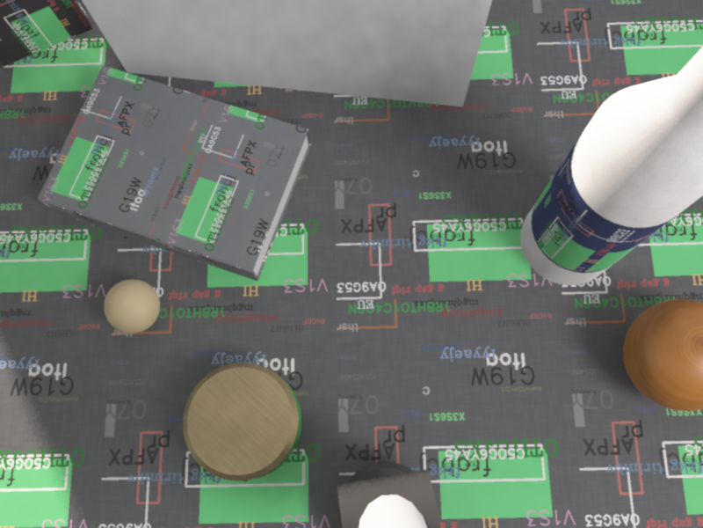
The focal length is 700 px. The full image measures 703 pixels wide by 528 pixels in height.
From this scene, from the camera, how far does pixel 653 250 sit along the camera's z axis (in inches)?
22.57

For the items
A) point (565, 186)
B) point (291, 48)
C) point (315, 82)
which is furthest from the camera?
point (315, 82)

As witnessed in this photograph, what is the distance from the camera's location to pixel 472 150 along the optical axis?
0.60 meters

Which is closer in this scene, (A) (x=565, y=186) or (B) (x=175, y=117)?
(A) (x=565, y=186)

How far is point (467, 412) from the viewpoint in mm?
543

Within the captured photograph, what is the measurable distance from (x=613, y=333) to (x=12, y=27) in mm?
559

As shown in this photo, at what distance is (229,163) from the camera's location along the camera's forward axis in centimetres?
56.9

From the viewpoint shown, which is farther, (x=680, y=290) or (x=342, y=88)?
(x=342, y=88)

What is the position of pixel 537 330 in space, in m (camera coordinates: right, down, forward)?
(0.148, 0.053, 0.558)

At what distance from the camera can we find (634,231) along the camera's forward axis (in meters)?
0.43

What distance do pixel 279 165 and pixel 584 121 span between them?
0.871 feet

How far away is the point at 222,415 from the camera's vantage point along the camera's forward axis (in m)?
0.51

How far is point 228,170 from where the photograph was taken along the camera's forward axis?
0.57 m

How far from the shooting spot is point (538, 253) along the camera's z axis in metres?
0.54

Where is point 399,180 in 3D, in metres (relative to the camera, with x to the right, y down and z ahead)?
(0.041, -0.070, 0.594)

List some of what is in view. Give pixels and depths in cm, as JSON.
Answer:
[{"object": "ball", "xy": [132, 306], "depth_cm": 52.9}, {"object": "book", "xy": [177, 172], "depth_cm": 56.8}, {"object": "can", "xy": [242, 421], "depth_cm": 51.0}]

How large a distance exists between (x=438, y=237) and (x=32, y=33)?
1.292ft

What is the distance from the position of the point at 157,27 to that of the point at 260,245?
0.619ft
